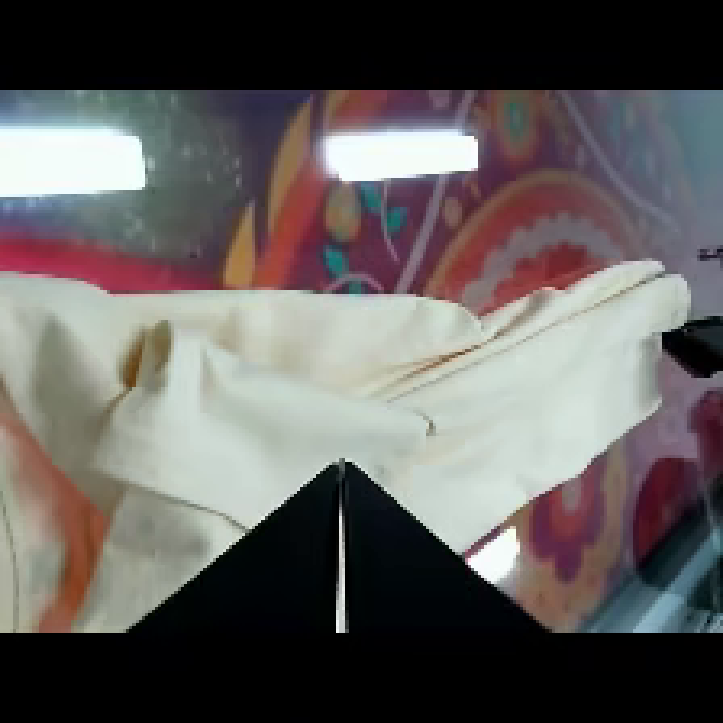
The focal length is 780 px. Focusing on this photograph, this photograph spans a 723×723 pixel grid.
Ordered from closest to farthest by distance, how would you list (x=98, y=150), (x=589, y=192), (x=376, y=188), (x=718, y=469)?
(x=98, y=150) < (x=376, y=188) < (x=589, y=192) < (x=718, y=469)

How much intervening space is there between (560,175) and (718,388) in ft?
1.563

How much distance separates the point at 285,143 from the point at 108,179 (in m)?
0.104

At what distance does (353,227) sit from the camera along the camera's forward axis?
0.428m

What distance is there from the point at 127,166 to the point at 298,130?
0.105 meters

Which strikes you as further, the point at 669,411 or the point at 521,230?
the point at 669,411

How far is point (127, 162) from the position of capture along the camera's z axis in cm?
32.6

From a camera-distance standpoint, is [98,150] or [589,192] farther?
[589,192]

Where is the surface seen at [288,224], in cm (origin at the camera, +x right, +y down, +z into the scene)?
(-2.4, -7.6, 39.4)

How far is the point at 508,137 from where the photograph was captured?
54.3 cm

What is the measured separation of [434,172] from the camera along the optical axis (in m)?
0.481

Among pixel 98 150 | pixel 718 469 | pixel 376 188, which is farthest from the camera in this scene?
pixel 718 469

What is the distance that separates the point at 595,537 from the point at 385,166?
425mm

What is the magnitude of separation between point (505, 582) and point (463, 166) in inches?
12.12

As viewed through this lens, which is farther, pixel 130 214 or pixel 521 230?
pixel 521 230

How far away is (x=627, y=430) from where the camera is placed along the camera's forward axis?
73.3cm

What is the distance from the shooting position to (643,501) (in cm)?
78.6

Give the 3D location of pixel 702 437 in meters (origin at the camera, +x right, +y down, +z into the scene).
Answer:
(0.428, 0.075, 0.908)

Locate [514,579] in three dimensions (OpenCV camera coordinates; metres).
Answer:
(0.137, 0.158, 0.596)

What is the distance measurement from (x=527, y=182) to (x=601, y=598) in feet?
1.303

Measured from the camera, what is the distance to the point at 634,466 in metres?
0.756

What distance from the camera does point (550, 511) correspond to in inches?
24.81

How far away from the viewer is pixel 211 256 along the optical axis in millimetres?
359
